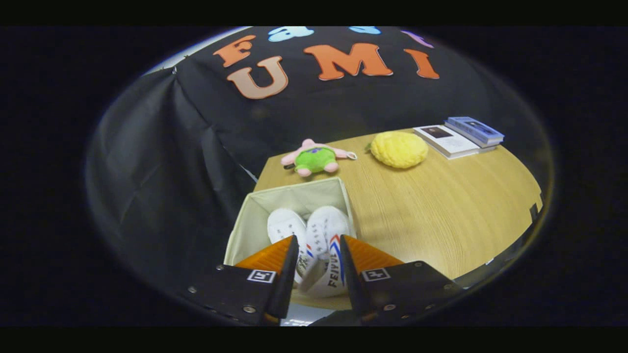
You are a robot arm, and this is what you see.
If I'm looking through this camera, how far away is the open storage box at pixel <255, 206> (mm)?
320
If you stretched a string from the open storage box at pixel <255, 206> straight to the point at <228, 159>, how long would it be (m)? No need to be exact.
0.75
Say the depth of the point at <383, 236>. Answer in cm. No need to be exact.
30
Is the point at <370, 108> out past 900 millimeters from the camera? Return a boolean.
false
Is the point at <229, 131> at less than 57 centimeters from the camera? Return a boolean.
false
